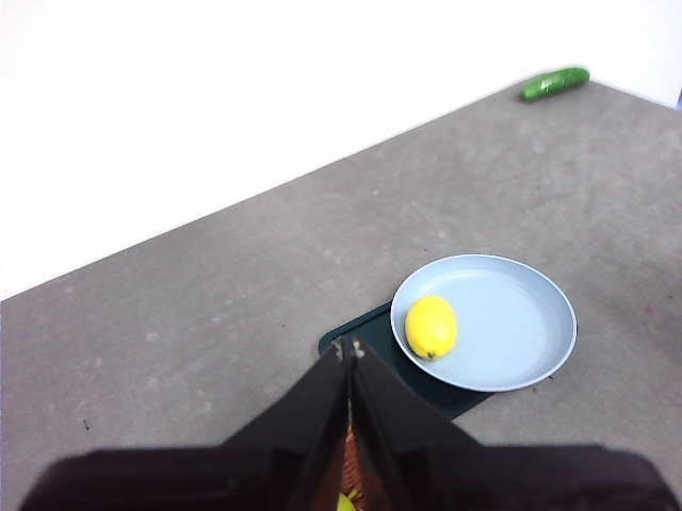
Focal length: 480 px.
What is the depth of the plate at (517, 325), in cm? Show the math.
Actual size ≈ 20.2 cm
Opposite edges: (391, 323), (575, 323)
Size in the image = 575 − 391 = 184 px
Distance from the camera = focal length × actual size / size in the image = 480 × 20.2 / 184 = 52.7 cm
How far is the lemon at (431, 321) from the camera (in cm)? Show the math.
Actual size ≈ 7.2 cm
Opposite edges: (431, 295), (431, 359)
Size in the image = 359 − 295 = 64 px
Distance from the camera = focal length × actual size / size in the image = 480 × 7.2 / 64 = 54.0 cm
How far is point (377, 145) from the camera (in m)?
0.912
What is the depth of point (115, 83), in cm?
62.4
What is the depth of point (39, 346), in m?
0.620
